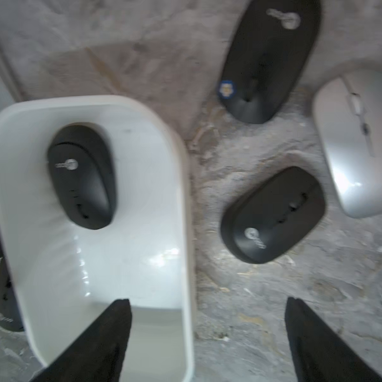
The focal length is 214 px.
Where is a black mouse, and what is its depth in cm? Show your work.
Location: (82, 179)
Endpoints: (70, 125), (95, 229)
Size in pixels = √((95 - 70)² + (229 - 125)²) = 107 px
Physical size ≈ 9.6 cm
Depth = focal length · physical size / size in pixels = 214 · 9.6 / 107 = 19.2 cm
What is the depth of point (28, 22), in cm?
20.6
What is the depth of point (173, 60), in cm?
19.3
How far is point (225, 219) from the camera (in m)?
0.201
